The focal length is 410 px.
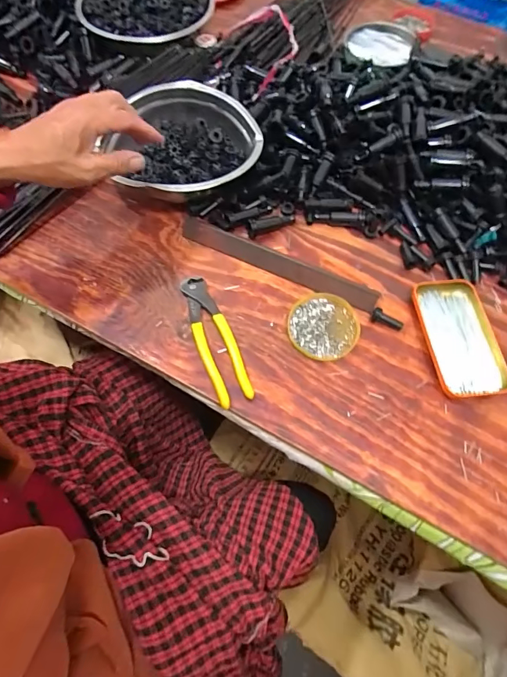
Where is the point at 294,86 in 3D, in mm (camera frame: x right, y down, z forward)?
(65, -405, 638)

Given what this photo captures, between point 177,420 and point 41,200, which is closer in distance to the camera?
point 41,200

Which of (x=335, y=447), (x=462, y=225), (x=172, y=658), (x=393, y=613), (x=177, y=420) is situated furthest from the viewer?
(x=393, y=613)

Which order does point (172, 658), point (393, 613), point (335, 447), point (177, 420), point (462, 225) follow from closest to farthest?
1. point (335, 447)
2. point (172, 658)
3. point (462, 225)
4. point (177, 420)
5. point (393, 613)

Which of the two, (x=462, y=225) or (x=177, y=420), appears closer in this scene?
(x=462, y=225)

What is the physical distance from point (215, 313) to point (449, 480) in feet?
1.015

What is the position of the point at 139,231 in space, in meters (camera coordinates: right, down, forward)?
(-0.156, -0.147, 0.554)

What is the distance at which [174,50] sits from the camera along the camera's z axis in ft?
2.215

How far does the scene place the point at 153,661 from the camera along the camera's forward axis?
0.463m

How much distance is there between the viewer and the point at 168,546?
20.69 inches

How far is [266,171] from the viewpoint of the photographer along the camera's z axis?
0.566 meters

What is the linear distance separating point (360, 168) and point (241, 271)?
21.9 centimetres

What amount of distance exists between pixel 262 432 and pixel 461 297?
29.8 cm

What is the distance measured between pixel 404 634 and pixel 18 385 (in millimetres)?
985

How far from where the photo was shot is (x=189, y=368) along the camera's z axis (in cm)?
46.6

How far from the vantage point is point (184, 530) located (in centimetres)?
52.4

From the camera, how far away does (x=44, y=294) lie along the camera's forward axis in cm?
50.6

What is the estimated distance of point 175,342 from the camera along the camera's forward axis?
47.9 cm

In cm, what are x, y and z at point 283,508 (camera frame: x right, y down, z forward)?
(4.4, 24.5, 59.2)

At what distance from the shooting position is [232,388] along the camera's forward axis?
1.493 ft

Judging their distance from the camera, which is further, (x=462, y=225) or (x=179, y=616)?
(x=462, y=225)

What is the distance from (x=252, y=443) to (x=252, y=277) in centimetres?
73.5

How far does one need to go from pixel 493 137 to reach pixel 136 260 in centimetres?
50.6
